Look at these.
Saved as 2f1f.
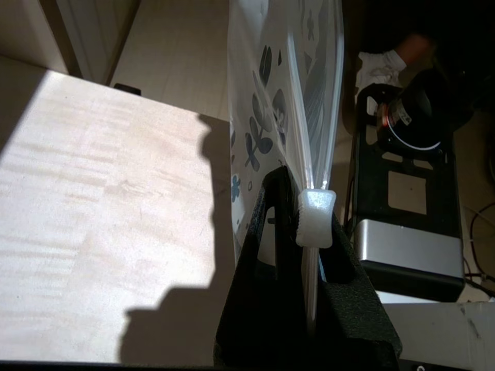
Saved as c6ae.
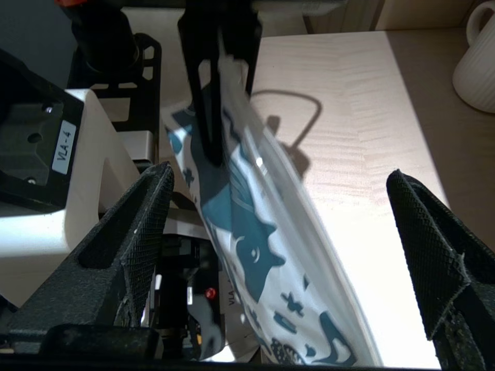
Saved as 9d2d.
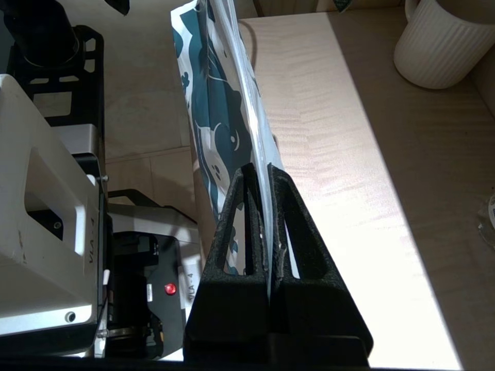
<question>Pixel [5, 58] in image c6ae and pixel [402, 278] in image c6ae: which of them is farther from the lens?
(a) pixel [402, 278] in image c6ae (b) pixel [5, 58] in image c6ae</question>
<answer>(a)</answer>
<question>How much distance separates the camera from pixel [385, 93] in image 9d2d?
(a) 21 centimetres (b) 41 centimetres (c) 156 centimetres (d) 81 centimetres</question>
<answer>(b)</answer>
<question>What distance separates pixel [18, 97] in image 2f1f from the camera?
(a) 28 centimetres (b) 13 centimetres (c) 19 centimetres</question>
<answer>(a)</answer>
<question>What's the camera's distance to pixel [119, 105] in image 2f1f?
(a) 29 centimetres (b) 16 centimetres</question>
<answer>(a)</answer>
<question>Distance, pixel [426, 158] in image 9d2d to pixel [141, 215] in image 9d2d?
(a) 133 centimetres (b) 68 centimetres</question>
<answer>(b)</answer>
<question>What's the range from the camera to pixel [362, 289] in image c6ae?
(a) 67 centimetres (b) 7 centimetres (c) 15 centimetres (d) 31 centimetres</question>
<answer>(d)</answer>
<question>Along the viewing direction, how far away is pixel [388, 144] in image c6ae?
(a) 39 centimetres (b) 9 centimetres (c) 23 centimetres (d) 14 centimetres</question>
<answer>(a)</answer>
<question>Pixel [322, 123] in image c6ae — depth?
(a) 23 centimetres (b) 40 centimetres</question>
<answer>(b)</answer>
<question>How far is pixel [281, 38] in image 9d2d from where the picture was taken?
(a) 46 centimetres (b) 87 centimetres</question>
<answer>(a)</answer>
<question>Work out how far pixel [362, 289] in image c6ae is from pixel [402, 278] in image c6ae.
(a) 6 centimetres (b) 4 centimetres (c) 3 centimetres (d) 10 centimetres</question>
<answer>(b)</answer>
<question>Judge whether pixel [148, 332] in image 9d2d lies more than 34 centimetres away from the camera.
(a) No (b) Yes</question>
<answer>(b)</answer>
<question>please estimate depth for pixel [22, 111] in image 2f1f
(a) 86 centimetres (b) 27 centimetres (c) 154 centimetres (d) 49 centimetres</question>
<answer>(b)</answer>
